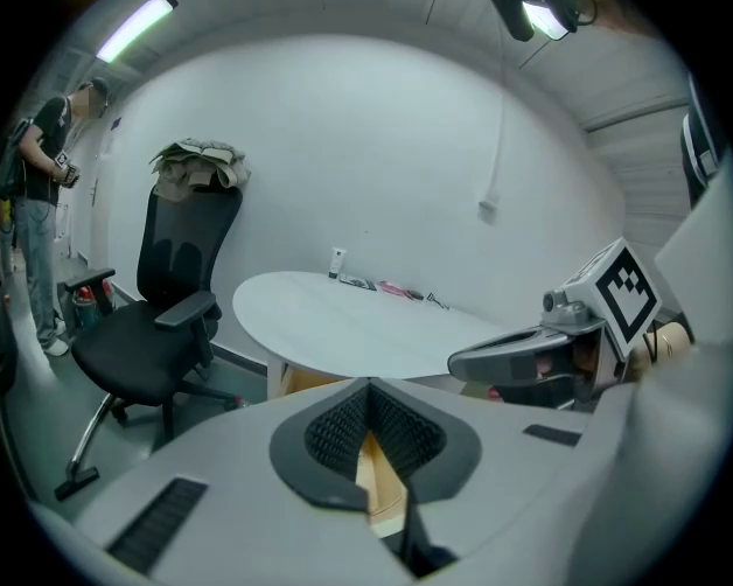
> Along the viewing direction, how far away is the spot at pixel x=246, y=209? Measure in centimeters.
69.8 centimeters
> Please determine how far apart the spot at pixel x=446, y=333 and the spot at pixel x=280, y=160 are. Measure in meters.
0.963 meters
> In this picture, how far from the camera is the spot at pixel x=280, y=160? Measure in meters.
0.645 meters
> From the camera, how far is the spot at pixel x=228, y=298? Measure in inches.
31.7 inches
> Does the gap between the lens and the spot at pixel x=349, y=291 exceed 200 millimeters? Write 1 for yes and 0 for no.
1
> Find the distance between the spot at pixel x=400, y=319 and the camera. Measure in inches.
18.4 inches
